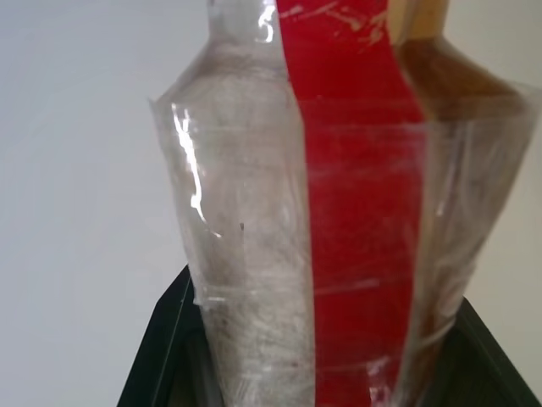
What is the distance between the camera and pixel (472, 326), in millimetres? 67
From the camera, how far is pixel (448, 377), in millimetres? 72
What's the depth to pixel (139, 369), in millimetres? 60
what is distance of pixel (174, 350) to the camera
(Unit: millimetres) 63
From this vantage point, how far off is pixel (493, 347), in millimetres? 65
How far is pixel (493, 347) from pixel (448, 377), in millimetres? 13
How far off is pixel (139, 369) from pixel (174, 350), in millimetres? 7
